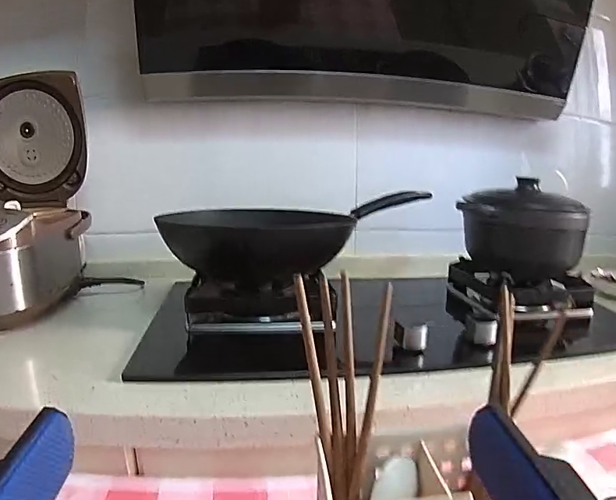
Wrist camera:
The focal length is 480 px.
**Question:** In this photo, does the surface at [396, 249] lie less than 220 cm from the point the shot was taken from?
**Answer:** yes

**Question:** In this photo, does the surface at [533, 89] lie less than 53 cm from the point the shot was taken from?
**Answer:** no

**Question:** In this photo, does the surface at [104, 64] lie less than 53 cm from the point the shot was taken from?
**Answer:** no

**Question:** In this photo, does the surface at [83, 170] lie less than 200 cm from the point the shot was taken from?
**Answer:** yes

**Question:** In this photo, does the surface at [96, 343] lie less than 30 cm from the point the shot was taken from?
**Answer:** no

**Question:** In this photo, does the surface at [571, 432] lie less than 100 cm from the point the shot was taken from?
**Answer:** yes

